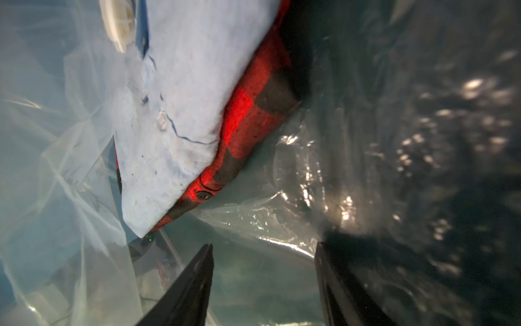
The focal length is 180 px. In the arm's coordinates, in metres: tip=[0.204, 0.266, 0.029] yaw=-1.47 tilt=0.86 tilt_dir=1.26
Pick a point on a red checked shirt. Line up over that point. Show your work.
Red checked shirt: pixel (247, 113)
Where the gripper would land: (286, 243)
Gap right in the image ≈ 0.000 m
Gap up in the image ≈ 0.069 m
Image right, in the arm's axes = (cos(yaw), sin(yaw)) = (cos(-1.47), sin(-1.47)) = (0.101, -0.995)
Image up, in the arm's axes = (-sin(yaw), cos(yaw)) = (0.995, 0.101)
Move = gap right * image right + gap up * image up = 0.000 * (0.101, -0.995) + 0.069 * (0.995, 0.101) = (0.069, 0.007) m
Target = tip + move = (0.204, 0.266) + (0.069, 0.007) = (0.273, 0.273) m
Distance to move = sqrt(0.069^2 + 0.007^2) = 0.069 m
Lined up to begin with (within 0.02 m)? 0.069 >= 0.02, so no
